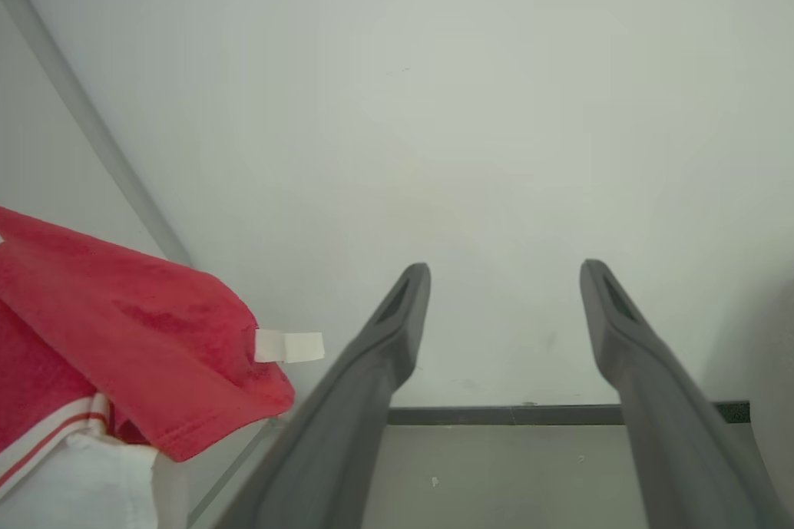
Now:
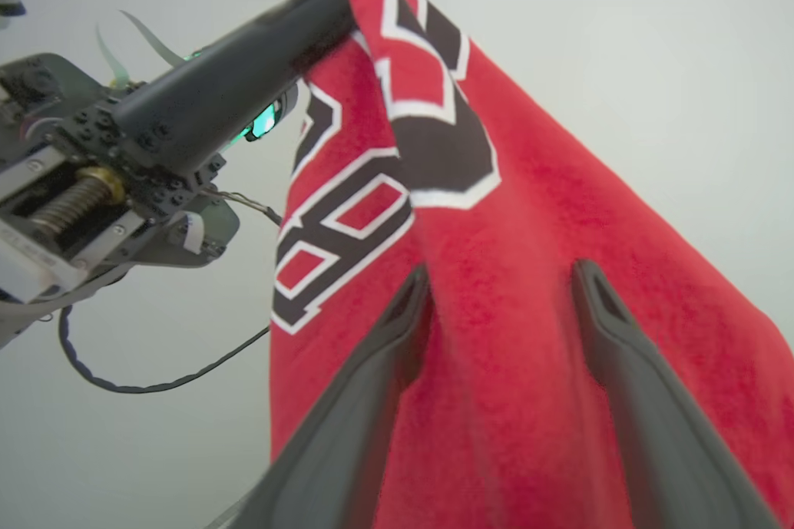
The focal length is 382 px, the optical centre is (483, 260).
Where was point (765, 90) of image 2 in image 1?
[486, 48]
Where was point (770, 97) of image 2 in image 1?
[492, 54]
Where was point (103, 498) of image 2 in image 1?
out of view
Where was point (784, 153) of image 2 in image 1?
[518, 108]
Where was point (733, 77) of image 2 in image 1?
[456, 38]
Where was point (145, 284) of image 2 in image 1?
out of view
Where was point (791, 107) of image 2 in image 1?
[511, 62]
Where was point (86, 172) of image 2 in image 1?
out of view
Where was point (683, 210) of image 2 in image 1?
[452, 180]
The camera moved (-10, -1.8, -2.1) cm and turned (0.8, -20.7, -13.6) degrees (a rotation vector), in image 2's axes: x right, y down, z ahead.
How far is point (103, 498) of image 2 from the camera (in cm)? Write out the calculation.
Same point in image 1: out of view, so can't triangulate
Estimated depth ≈ 58.6 cm
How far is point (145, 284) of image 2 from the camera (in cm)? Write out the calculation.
Same point in image 1: out of view, so can't triangulate
Estimated depth ≈ 58.6 cm
